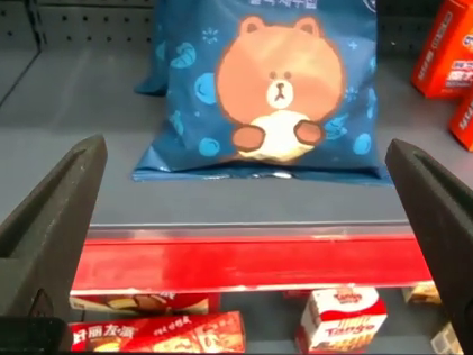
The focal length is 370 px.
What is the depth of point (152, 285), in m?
0.25
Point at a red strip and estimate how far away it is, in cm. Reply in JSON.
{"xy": [238, 262], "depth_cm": 24.8}
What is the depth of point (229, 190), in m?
0.27
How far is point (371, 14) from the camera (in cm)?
23.2
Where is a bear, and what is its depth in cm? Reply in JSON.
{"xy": [281, 76], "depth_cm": 23.6}
